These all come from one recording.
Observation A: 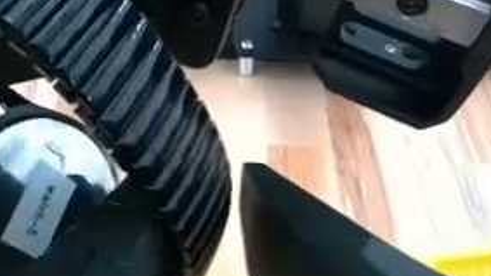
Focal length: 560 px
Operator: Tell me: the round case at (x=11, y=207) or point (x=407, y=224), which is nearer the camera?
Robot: The round case at (x=11, y=207) is nearer.
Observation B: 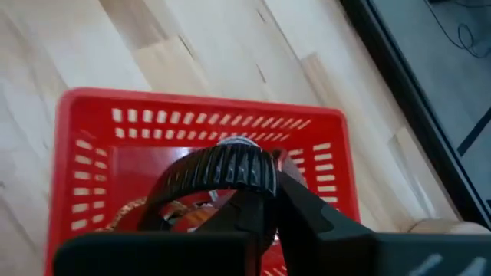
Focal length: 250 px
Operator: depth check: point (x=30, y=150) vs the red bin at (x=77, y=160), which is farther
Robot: point (x=30, y=150)
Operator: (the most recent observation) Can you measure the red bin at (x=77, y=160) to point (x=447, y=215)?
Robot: roughly 35.1 cm
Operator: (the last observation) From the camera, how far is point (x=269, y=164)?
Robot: I'd say 9.3 cm.
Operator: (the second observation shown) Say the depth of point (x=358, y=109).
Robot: About 25.2 cm from the camera.
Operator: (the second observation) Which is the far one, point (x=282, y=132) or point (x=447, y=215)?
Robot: That's point (x=447, y=215).
